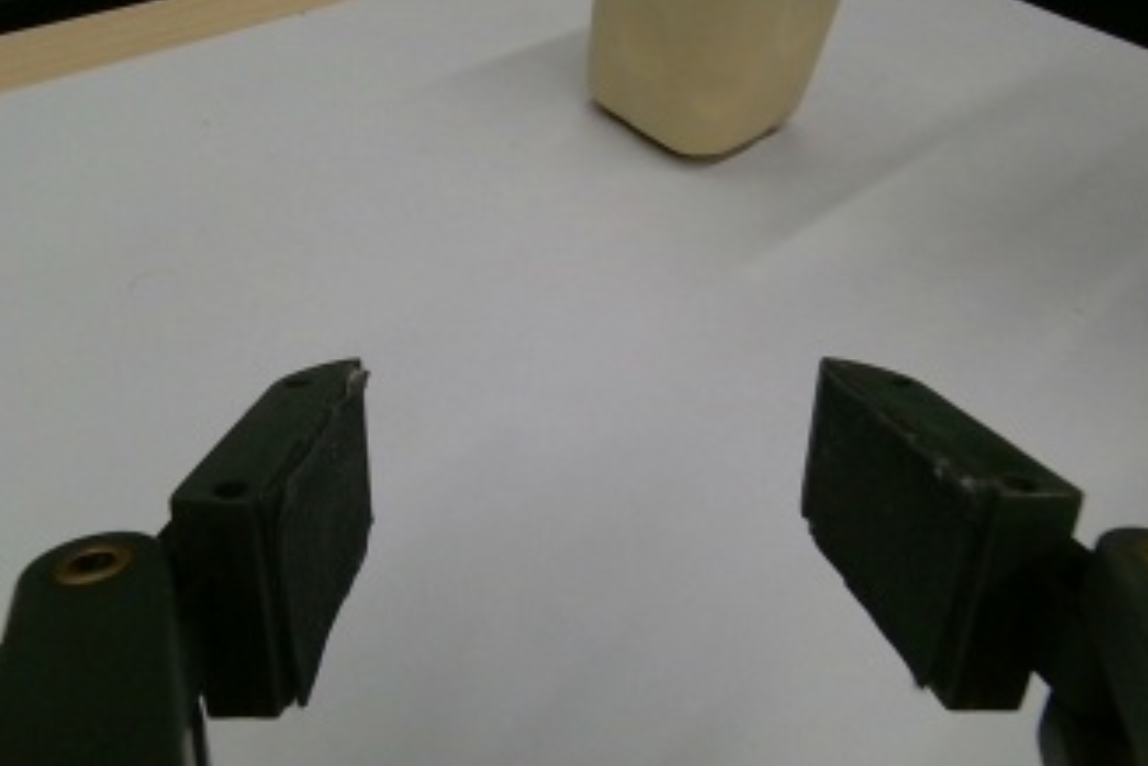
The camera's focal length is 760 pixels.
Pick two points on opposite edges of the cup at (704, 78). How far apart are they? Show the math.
Physical size ≈ 9.8 cm
Edges: (589, 78), (810, 78)
Size in pixels = 810 - 589 = 221 px
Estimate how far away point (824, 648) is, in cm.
20.0
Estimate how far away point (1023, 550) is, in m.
0.074
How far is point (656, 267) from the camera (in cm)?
29.4
